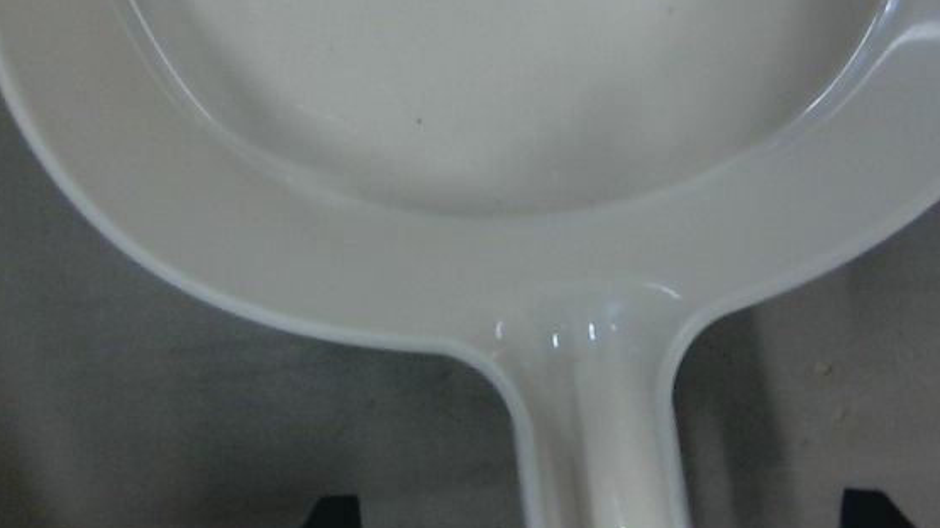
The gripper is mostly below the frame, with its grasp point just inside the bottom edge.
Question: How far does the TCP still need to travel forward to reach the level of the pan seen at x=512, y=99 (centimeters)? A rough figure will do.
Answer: around 5 centimeters

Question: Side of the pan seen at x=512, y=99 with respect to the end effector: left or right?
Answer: left

